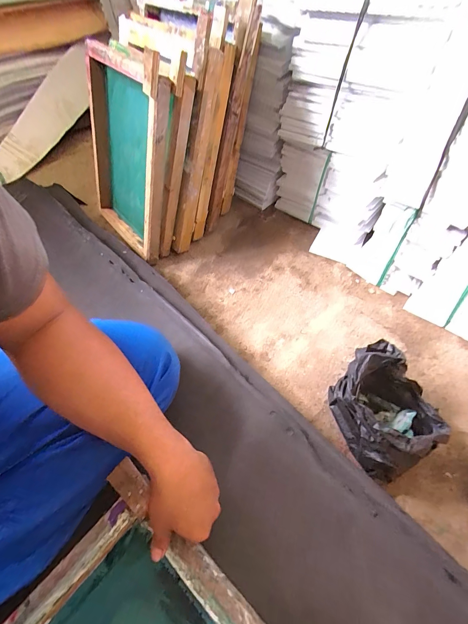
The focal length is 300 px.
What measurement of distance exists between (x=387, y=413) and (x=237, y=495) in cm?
26.8

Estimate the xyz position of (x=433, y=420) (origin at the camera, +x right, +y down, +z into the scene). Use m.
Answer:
(0.320, 0.174, 0.478)

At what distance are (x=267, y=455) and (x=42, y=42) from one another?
1.516 metres

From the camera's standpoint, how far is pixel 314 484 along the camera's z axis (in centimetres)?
42.4

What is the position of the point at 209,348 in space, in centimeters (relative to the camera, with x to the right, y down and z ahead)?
(-4.6, 6.8, 55.3)

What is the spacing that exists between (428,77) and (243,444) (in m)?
0.628

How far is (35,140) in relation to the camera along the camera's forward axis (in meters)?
0.985

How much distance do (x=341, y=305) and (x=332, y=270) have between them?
10.3cm

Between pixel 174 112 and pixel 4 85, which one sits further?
pixel 4 85

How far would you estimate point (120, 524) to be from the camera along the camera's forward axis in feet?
1.291

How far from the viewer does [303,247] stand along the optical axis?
779mm

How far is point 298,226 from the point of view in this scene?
817mm

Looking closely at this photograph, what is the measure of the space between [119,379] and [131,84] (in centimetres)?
58.4

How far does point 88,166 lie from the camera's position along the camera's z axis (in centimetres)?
109.4

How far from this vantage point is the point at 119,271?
26.27 inches

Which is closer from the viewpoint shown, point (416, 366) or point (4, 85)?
point (416, 366)

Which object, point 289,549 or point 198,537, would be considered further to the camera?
point 289,549

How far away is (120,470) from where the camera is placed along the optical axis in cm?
42.2

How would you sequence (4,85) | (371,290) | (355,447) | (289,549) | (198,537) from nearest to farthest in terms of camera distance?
(198,537) < (289,549) < (355,447) < (371,290) < (4,85)

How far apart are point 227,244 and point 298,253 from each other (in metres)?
0.192

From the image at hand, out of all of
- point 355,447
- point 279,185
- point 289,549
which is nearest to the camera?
point 289,549

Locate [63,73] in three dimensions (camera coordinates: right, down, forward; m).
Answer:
(-0.572, -0.800, 0.999)

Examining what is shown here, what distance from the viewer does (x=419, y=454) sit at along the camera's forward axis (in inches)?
16.10
